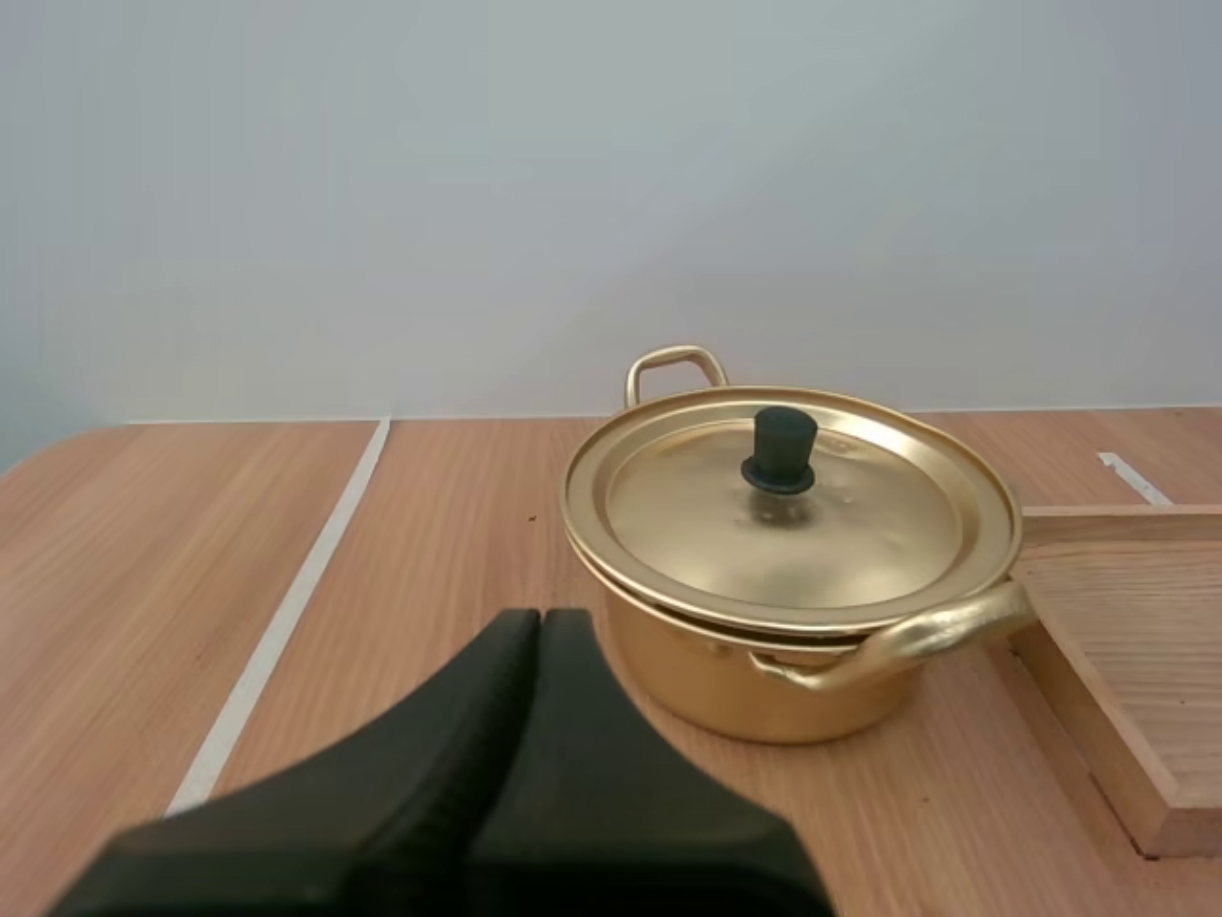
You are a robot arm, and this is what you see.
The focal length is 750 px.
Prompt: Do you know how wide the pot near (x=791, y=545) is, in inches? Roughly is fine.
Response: 6 inches.

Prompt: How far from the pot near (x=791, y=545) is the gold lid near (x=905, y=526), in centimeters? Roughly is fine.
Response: 5 centimeters.

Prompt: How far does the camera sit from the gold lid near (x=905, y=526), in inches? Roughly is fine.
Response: 10 inches.

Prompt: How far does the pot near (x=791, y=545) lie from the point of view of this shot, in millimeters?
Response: 252 millimeters.

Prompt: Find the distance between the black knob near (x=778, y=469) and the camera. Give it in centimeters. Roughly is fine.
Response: 27 centimeters.

